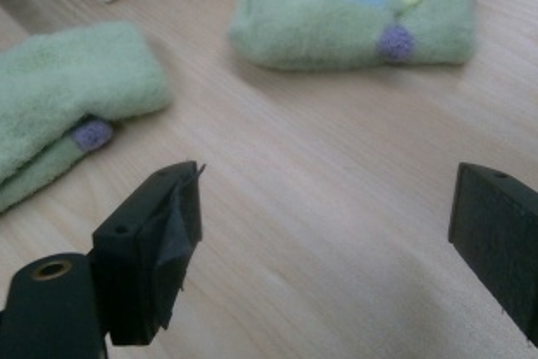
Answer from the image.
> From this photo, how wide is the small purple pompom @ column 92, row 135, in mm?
15 mm
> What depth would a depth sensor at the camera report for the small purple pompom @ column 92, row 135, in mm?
157 mm
